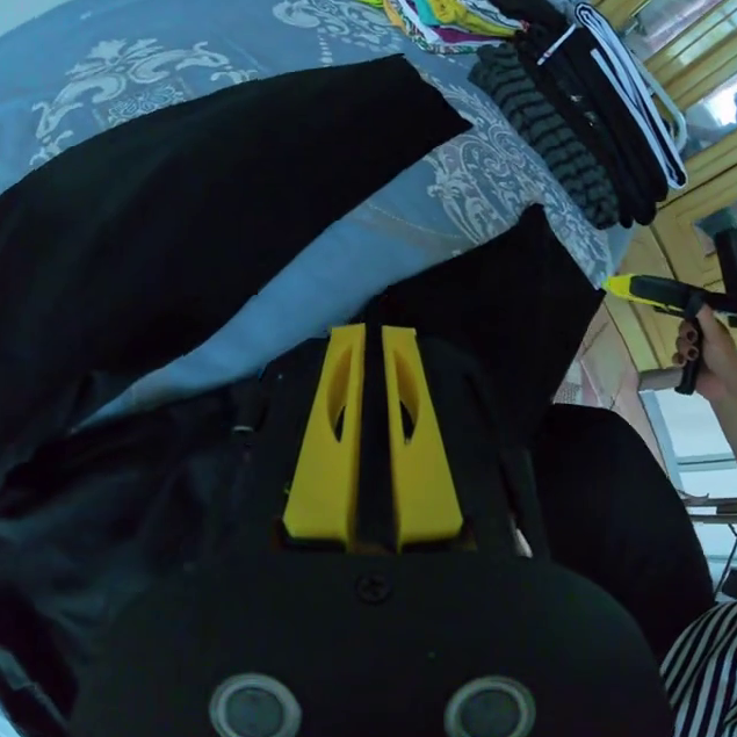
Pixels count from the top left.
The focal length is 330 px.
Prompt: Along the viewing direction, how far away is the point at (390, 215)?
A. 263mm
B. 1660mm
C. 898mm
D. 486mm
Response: A

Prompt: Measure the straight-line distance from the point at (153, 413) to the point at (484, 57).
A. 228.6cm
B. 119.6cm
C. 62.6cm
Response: C

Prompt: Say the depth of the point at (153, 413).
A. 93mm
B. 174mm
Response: B

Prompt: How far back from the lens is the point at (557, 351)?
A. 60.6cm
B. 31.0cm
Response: B

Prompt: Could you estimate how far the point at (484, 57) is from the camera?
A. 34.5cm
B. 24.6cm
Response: A

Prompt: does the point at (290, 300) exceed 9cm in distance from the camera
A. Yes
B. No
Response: A

